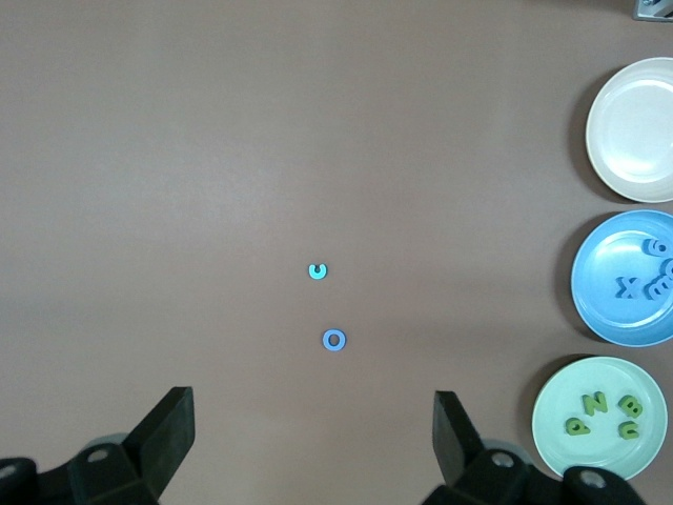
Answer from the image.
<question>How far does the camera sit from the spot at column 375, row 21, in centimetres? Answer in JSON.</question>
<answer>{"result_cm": 57.3}</answer>
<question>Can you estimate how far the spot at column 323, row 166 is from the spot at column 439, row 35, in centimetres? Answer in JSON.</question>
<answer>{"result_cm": 24.8}</answer>
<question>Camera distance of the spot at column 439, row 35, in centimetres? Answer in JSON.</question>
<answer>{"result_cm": 57.4}</answer>
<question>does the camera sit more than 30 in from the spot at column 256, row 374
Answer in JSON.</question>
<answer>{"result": false}</answer>
